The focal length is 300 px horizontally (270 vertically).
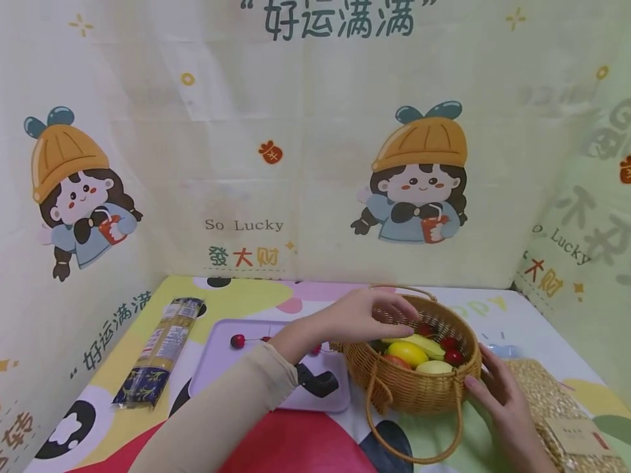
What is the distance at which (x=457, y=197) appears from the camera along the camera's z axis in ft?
2.522

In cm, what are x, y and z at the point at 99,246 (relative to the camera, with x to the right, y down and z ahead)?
(-52.6, 2.7, 69.0)

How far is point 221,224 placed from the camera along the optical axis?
799mm

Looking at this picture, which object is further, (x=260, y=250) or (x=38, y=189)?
(x=260, y=250)

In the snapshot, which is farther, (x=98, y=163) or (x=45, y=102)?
(x=98, y=163)

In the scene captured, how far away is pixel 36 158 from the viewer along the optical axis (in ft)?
1.623

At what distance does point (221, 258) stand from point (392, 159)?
1.739ft

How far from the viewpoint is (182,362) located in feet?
2.002

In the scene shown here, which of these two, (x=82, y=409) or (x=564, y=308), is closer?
(x=82, y=409)

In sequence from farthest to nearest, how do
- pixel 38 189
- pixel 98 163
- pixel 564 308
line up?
1. pixel 564 308
2. pixel 98 163
3. pixel 38 189

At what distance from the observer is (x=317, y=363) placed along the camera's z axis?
0.621 m

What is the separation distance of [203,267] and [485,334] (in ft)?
2.395

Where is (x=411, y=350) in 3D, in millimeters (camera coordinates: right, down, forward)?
(185, 249, 617)

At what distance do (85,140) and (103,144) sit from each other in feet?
0.151

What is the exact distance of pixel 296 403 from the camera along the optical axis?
1.757 feet

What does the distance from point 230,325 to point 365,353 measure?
33.1 cm

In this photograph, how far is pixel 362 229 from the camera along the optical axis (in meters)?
0.816

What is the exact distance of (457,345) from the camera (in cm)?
60.3

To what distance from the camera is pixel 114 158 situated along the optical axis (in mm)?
679

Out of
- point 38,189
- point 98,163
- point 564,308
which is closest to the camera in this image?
point 38,189

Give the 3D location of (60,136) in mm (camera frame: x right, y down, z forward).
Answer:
(-502, -219, 550)

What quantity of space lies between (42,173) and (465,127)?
2.785 feet

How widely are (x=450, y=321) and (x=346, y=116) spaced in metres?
0.523
